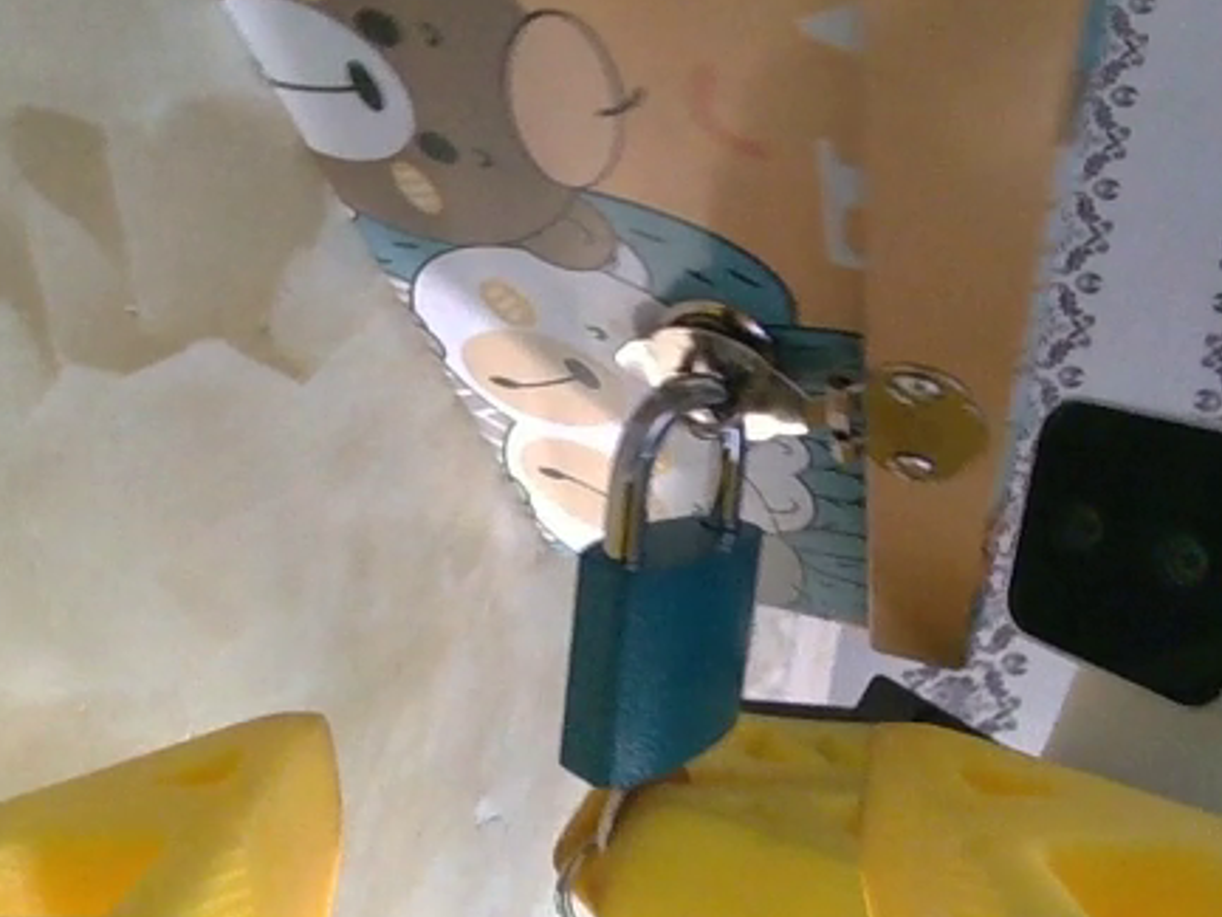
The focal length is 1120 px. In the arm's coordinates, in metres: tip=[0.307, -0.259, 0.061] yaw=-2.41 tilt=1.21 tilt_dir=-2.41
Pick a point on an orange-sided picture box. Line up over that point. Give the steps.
Orange-sided picture box: pixel (977, 21)
Where the gripper would land: (162, 643)
Gap right in the picture: about 0.013 m
Gap up in the picture: about 0.061 m
Picture right, in the arm's axes = (cos(yaw), sin(yaw)) = (cos(-2.41), sin(-2.41)) = (-0.744, -0.668)
Picture up, in the arm's axes = (-sin(yaw), cos(yaw)) = (0.668, -0.744)
Move = gap right * picture right + gap up * picture up = 0.013 * (-0.744, -0.668) + 0.061 * (0.668, -0.744) = (0.031, -0.054) m
New position = tip + move = (0.307, -0.259) + (0.031, -0.054) = (0.338, -0.313) m
Distance to move = sqrt(0.031^2 + (-0.054)^2) = 0.062 m
Lined up to begin with (within 0.02 m)? 0.062 >= 0.02, so no
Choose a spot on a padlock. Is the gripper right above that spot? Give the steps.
Padlock: pixel (667, 658)
Where the gripper would land: (162, 643)
Gap right in the picture: about 0.024 m
Gap up in the picture: about -0.007 m
Picture right, in the arm's axes = (cos(yaw), sin(yaw)) = (cos(-2.41), sin(-2.41)) = (-0.744, -0.668)
Picture up, in the arm's axes = (-sin(yaw), cos(yaw)) = (0.668, -0.744)
Move = gap right * picture right + gap up * picture up = 0.024 * (-0.744, -0.668) + (-0.007) * (0.668, -0.744) = (-0.023, -0.011) m
New position = tip + move = (0.307, -0.259) + (-0.023, -0.011) = (0.284, -0.270) m
Distance to move = sqrt((-0.023)^2 + (-0.011)^2) = 0.025 m
Lined up (within 0.02 m)? 0.025 >= 0.02, so no
